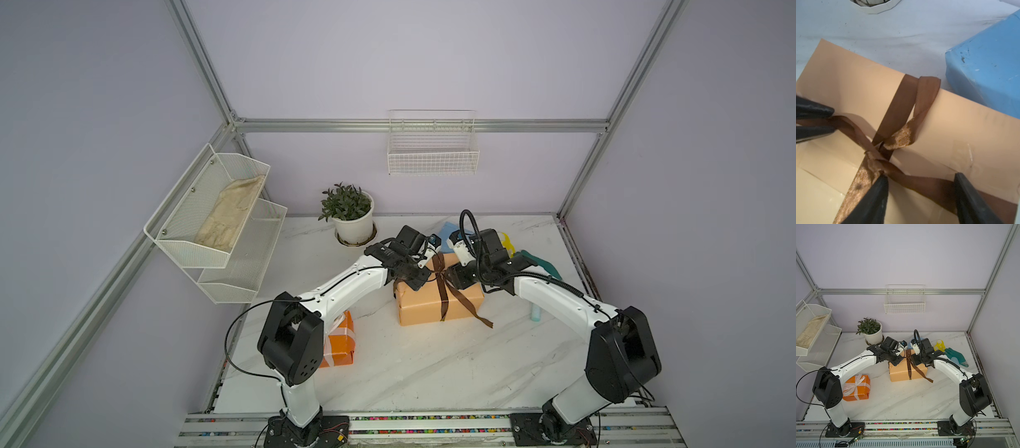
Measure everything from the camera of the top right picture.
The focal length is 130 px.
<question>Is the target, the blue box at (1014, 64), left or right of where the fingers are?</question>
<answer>Right.</answer>
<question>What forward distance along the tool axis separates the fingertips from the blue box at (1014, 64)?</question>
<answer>12 centimetres.</answer>
